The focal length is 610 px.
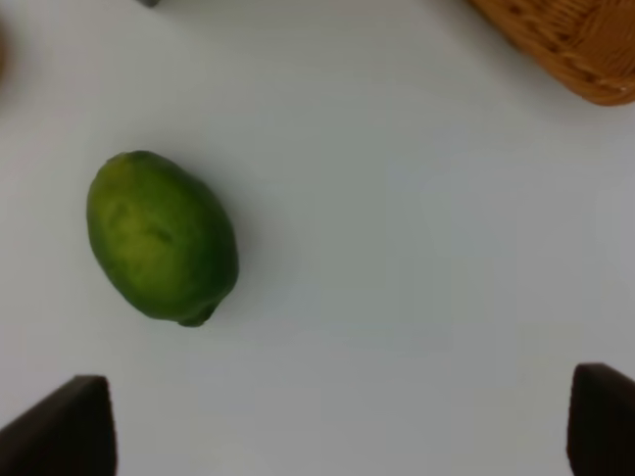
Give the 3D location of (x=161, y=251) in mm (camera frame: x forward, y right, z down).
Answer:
(273, -69, 6)

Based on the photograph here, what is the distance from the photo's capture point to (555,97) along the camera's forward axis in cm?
37.6

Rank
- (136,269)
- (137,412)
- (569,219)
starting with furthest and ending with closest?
(569,219)
(137,412)
(136,269)

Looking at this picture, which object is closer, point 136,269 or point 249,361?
point 136,269

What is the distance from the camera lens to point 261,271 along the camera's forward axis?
1.120 feet

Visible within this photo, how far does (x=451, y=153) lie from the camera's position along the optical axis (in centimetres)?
36.3

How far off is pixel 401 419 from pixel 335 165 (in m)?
0.154

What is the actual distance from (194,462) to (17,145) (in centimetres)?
19.1

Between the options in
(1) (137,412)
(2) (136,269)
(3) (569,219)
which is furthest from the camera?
(3) (569,219)

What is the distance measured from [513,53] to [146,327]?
0.863 feet

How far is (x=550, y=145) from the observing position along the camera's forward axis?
1.236 feet

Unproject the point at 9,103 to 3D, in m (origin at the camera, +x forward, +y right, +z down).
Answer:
(0.314, -0.155, -0.067)

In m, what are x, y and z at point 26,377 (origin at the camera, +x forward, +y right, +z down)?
(0.322, -0.151, 0.072)

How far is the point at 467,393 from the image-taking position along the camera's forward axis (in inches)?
14.61

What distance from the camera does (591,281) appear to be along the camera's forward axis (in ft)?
1.266

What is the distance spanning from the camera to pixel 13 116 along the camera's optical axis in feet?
1.033

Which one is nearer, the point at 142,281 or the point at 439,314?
the point at 142,281

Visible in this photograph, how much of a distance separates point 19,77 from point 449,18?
0.771 feet

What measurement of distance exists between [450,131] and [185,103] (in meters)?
0.152

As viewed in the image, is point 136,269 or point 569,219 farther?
point 569,219

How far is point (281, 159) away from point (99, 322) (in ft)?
0.427

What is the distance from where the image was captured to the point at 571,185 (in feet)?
1.248

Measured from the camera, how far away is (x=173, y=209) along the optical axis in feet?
0.914
